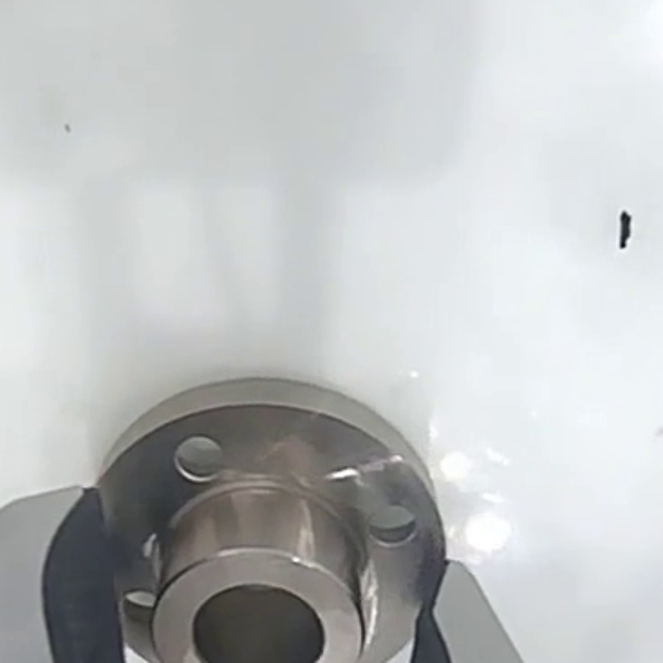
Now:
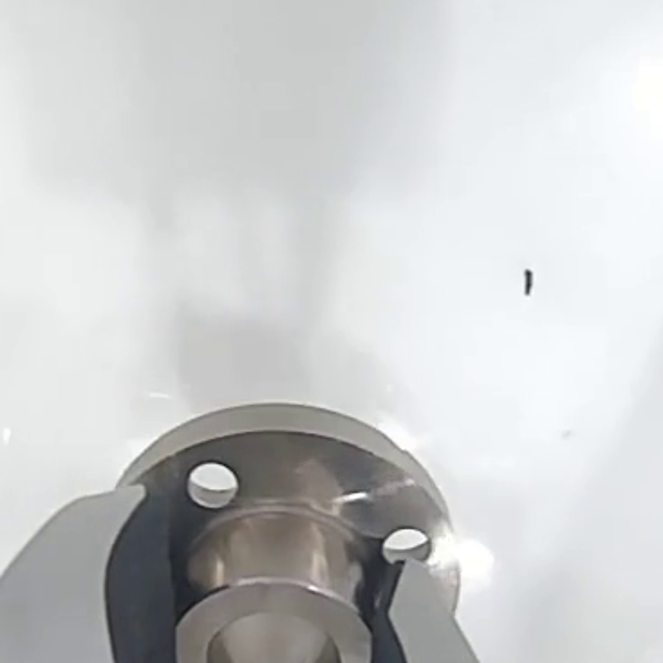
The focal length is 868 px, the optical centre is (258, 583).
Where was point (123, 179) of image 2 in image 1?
[41, 130]
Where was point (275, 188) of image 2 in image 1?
[253, 127]
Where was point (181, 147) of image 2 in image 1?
[116, 77]
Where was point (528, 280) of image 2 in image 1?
[616, 234]
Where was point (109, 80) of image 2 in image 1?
out of view
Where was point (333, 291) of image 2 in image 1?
[342, 265]
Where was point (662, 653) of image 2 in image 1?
out of view
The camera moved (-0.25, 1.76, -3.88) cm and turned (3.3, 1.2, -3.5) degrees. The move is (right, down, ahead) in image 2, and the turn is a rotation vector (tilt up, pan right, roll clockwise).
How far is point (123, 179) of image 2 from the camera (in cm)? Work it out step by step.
Match in image 1: (41, 130)
Lens distortion: too large to triangulate
Estimated depth ~ 14.3 cm
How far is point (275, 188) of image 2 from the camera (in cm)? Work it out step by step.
Match in image 1: (253, 127)
Lens distortion: too large to triangulate
Estimated depth ~ 14.3 cm
